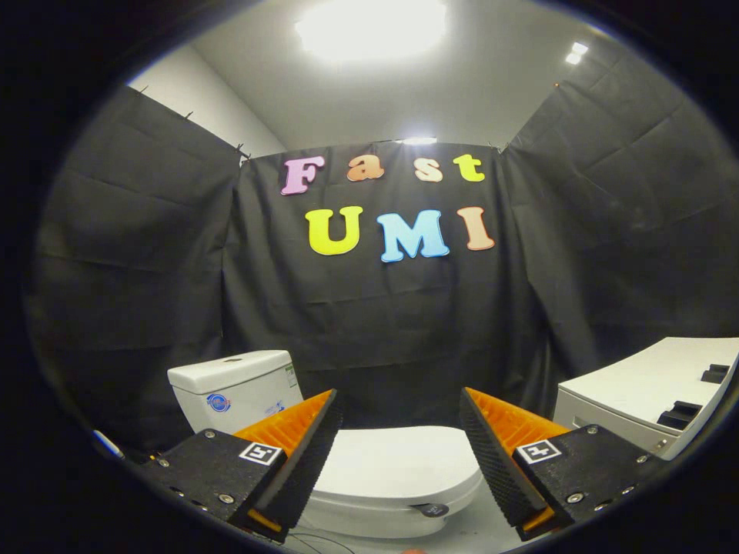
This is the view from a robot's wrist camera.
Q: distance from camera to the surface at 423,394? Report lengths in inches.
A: 45.8in
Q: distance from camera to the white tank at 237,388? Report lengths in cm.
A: 43.2cm
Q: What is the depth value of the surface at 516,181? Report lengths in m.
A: 1.314m
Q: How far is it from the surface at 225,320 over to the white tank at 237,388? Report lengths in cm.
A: 93.9cm
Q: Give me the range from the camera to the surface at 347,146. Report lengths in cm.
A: 167.8cm
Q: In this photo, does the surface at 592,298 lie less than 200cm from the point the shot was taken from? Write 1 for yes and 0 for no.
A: 1
